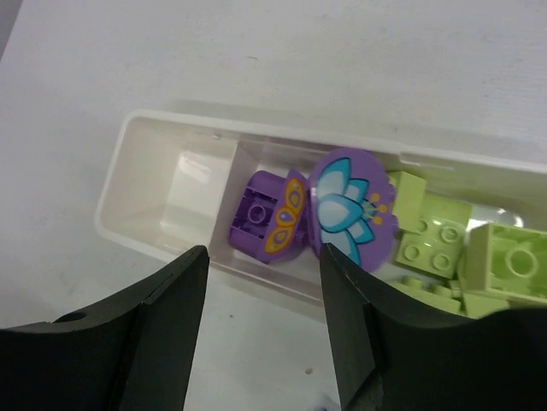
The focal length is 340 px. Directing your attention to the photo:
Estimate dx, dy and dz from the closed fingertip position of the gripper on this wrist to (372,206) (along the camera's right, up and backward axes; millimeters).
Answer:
(54, 20, -19)

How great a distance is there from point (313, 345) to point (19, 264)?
13.30 inches

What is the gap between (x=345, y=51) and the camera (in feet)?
0.84

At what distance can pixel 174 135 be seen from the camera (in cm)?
26.3

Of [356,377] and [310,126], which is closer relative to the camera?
[356,377]

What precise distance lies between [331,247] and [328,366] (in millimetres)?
128

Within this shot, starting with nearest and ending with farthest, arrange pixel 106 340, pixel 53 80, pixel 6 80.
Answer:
pixel 106 340
pixel 53 80
pixel 6 80

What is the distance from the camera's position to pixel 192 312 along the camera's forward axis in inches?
4.71

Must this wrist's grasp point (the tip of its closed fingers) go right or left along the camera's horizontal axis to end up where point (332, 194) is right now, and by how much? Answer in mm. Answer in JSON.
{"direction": "right", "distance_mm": 34}

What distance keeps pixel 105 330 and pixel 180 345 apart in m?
0.05

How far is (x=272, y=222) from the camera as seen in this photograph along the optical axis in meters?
0.22

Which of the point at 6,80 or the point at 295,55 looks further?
the point at 6,80

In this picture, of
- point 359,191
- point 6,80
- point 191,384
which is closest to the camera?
point 359,191

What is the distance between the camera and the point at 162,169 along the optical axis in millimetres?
287

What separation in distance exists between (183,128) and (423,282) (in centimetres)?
18.9

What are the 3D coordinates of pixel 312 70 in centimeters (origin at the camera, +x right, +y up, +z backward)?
(2.9, 10.8, -26.5)

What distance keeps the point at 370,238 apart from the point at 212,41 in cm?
24.4

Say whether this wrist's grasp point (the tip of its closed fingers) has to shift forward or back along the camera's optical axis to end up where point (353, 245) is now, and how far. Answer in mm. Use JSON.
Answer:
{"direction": "forward", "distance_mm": 19}

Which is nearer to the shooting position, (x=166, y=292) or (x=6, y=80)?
(x=166, y=292)

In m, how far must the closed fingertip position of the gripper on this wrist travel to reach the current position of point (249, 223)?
0.10

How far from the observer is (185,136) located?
256mm

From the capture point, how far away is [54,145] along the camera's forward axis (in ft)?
1.23

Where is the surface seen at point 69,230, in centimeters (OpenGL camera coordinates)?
(-21.1, -2.3, -34.4)

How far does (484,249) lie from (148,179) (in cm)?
23.8

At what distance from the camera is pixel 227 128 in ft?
0.70

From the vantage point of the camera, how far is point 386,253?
6.53 inches

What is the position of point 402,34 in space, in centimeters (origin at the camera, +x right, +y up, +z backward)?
(9.2, 12.5, -24.1)
